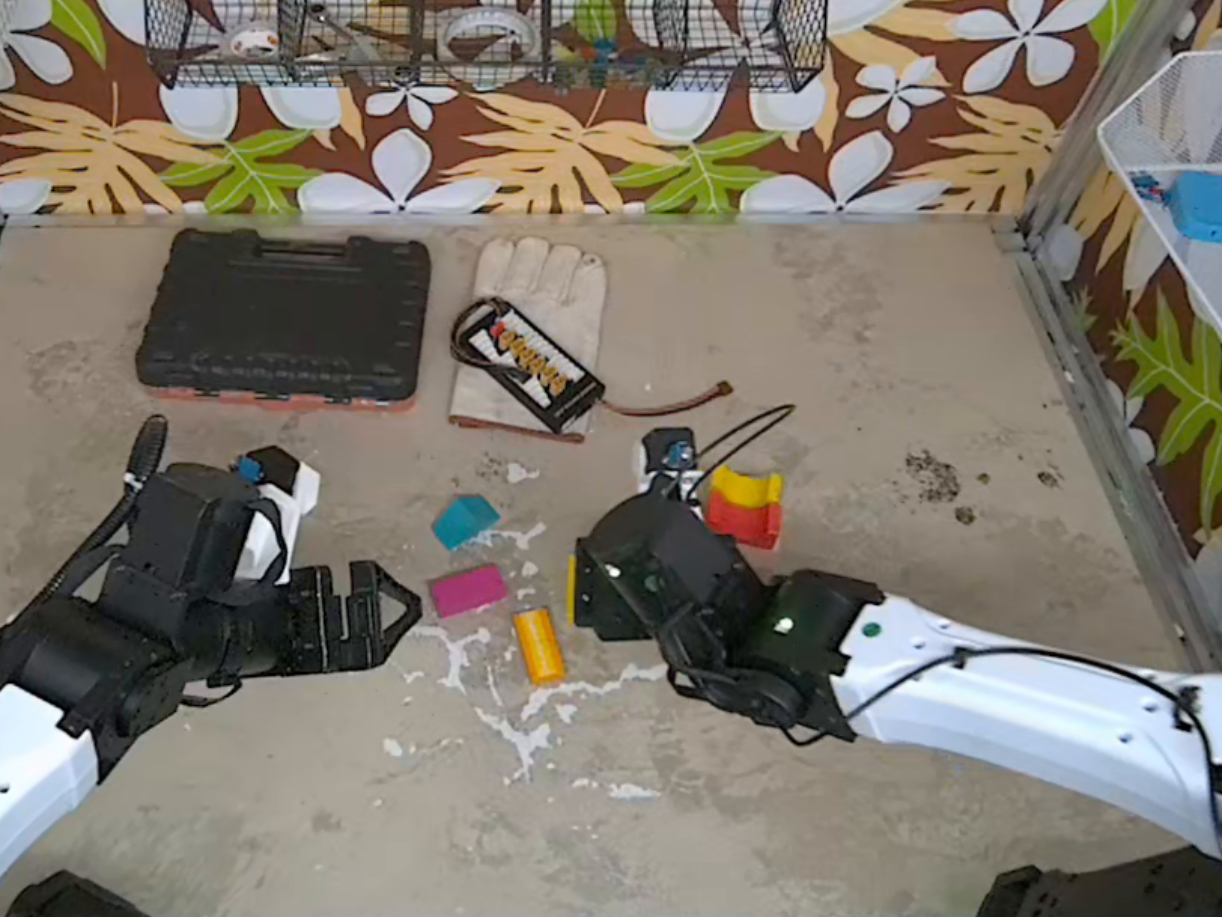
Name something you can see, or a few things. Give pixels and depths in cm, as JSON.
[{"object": "orange cylinder wood block", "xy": [545, 657], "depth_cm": 90.2}, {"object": "magenta wood block", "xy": [456, 594], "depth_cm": 95.8}, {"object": "red black cable with plug", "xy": [724, 387], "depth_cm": 108.3}, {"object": "teal wood block", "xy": [456, 524], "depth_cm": 97.7}, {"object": "white work glove", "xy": [559, 289], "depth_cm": 115.1}, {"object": "black plastic tool case", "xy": [231, 315], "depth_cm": 109.4}]
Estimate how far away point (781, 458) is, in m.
1.04
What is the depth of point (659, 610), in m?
0.65
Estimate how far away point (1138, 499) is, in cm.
105.2
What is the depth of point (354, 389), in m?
1.03
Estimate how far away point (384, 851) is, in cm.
82.6
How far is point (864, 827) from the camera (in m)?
0.83
